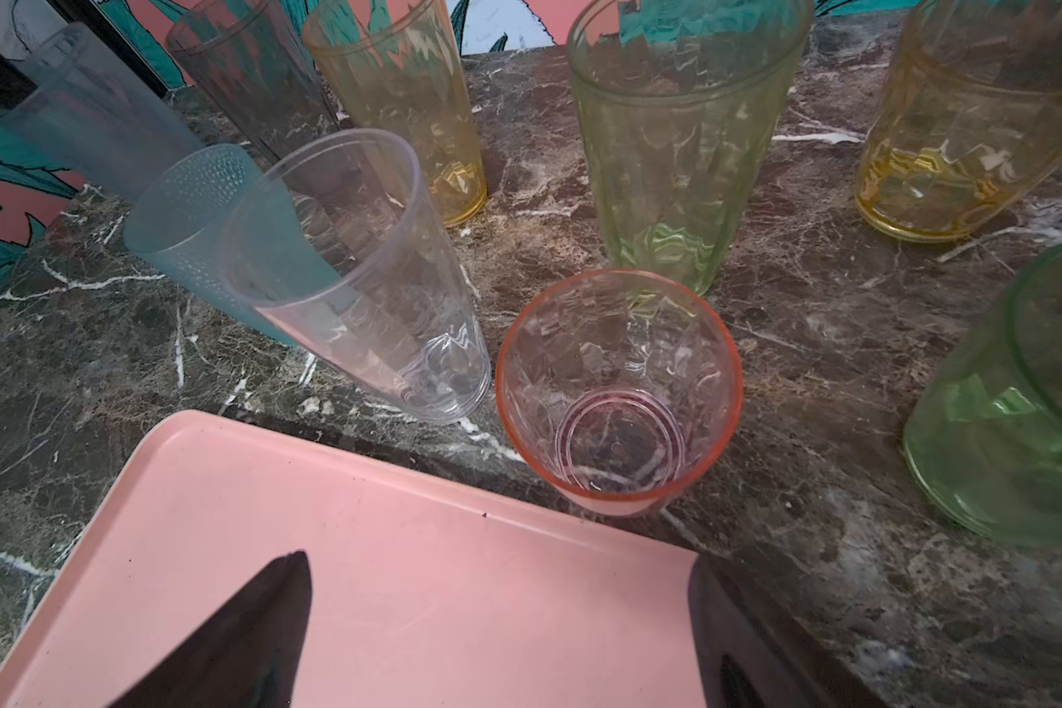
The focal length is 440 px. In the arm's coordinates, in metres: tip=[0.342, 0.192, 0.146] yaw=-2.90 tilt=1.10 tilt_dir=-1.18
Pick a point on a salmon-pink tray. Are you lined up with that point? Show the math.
Salmon-pink tray: at (485, 600)
Spot straight below the gripper: (570, 620)
Offset right in the picture ≈ -0.039 m
Offset up in the picture ≈ 0.009 m
Picture right, in the arm's axes = (cos(yaw), sin(yaw)) = (cos(-2.90), sin(-2.90)) = (-0.971, -0.239)
Picture up, in the arm's axes = (-sin(yaw), cos(yaw)) = (0.239, -0.971)
Move = offset right × picture right + offset up × picture up = -0.039 × (-0.971, -0.239) + 0.009 × (0.239, -0.971) = (0.040, 0.001) m
Target = tip + move = (0.342, 0.192) + (0.040, 0.001) = (0.382, 0.193) m
Length of the move = √(0.040² + 0.001²) = 0.040 m
Lined up (within 0.02 m)? 0.040 ≥ 0.02, so no
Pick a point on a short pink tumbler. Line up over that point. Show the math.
Short pink tumbler: at (660, 420)
Spot straight below the gripper: (570, 620)
Offset right in the picture ≈ 0.056 m
Offset up in the picture ≈ 0.081 m
Picture right, in the arm's axes = (cos(yaw), sin(yaw)) = (cos(-2.90), sin(-2.90)) = (-0.971, -0.239)
Picture up, in the arm's axes = (-sin(yaw), cos(yaw)) = (0.239, -0.971)
Move = offset right × picture right + offset up × picture up = 0.056 × (-0.971, -0.239) + 0.081 × (0.239, -0.971) = (-0.035, -0.092) m
Target = tip + move = (0.342, 0.192) + (-0.035, -0.092) = (0.307, 0.100) m
Length of the move = √((-0.035)² + (-0.092)²) = 0.098 m
Already lined up (within 0.02 m)? 0.098 ≥ 0.02, so no
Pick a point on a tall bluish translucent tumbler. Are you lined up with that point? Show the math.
Tall bluish translucent tumbler: at (93, 117)
Spot straight below the gripper: (570, 620)
Offset right in the picture ≈ -0.280 m
Offset up in the picture ≈ 0.275 m
Picture right, in the arm's axes = (cos(yaw), sin(yaw)) = (cos(-2.90), sin(-2.90)) = (-0.971, -0.239)
Picture up, in the arm's axes = (-sin(yaw), cos(yaw)) = (0.239, -0.971)
Move = offset right × picture right + offset up × picture up = -0.280 × (-0.971, -0.239) + 0.275 × (0.239, -0.971) = (0.338, -0.200) m
Target = tip + move = (0.342, 0.192) + (0.338, -0.200) = (0.680, -0.008) m
Length of the move = √(0.338² + (-0.200)²) = 0.393 m
Lined up (within 0.02 m)? 0.393 ≥ 0.02, so no
